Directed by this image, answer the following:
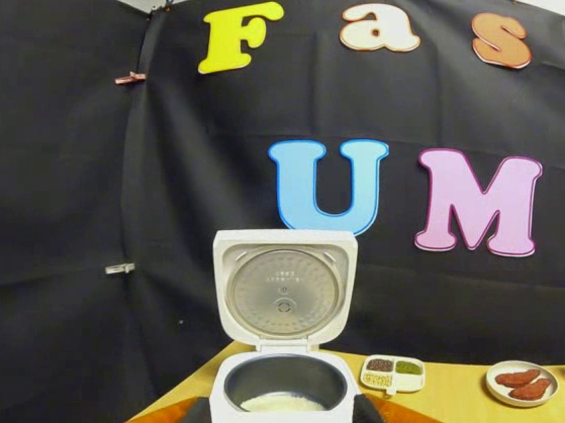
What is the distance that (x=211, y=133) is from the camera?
37.87 inches

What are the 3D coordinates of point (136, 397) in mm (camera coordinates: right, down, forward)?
(-556, 774, 934)

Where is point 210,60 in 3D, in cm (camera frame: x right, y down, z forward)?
(-22.8, -57.4, 94.1)

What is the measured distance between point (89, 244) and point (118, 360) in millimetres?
471

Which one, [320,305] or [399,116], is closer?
[320,305]

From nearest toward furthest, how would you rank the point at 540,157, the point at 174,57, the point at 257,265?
the point at 257,265
the point at 540,157
the point at 174,57

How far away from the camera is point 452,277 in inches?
30.06

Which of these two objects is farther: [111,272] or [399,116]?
[111,272]

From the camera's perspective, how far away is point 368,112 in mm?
831

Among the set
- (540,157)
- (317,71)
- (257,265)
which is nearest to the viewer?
(257,265)

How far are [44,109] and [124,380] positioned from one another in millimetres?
1061

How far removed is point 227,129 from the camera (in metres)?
0.938

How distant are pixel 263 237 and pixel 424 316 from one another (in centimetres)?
57.8

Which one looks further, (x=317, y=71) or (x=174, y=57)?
(x=174, y=57)

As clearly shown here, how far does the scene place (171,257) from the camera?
1.008m

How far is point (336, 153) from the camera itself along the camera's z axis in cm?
86.1

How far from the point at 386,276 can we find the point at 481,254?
27.4 cm

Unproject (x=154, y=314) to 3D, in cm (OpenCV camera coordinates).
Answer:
(-45.1, 39.7, 100.9)

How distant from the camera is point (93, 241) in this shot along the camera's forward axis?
88.9 cm

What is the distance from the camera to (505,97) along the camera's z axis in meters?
0.689

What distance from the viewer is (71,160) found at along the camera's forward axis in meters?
0.820

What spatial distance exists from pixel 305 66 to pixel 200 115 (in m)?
0.368

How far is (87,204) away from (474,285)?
3.790 feet
